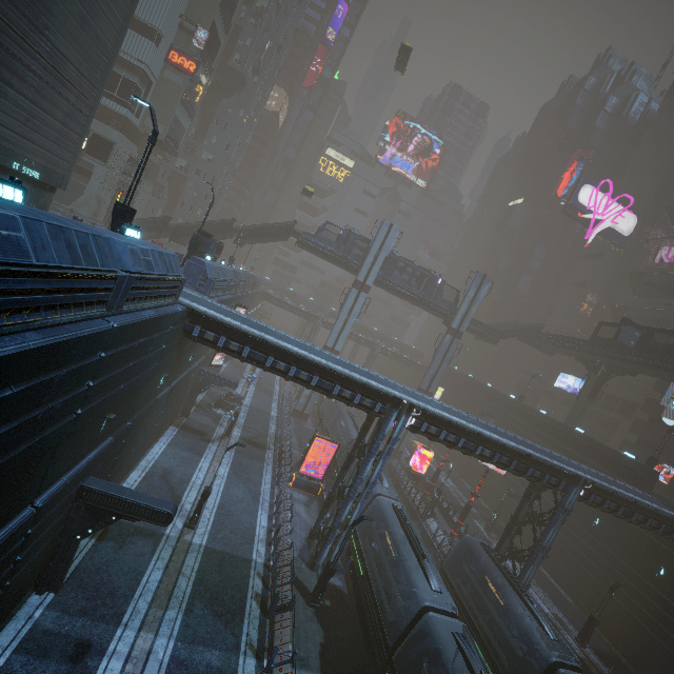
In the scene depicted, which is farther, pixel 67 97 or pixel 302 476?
pixel 302 476

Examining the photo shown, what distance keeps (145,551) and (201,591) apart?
3470 mm

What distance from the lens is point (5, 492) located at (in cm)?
830

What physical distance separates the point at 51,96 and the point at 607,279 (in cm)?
7615

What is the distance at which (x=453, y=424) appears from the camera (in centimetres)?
2002

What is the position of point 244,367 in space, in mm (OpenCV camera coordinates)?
(-14919, 4859, 54562)

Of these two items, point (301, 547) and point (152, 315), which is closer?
point (152, 315)

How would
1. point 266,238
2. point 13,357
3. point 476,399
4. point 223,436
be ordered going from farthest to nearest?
point 476,399 > point 266,238 > point 223,436 > point 13,357

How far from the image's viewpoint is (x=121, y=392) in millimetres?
12594

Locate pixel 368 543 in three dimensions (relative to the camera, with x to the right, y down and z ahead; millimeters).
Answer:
(1939, 12915, 21031)

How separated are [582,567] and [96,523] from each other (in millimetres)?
39770

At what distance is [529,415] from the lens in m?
45.0

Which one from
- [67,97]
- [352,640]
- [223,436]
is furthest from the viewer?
[223,436]

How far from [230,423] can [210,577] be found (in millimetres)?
14906

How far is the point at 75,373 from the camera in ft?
28.1

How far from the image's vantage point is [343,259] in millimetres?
42344

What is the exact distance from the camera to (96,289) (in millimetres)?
9039

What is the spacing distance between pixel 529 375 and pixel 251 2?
82.3 meters

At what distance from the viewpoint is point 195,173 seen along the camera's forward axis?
189 feet

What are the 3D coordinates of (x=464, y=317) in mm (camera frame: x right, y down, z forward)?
(16766, -2553, 44156)

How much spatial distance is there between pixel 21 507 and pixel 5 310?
6.63m

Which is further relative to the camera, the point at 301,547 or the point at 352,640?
the point at 301,547

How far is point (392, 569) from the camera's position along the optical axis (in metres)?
18.7
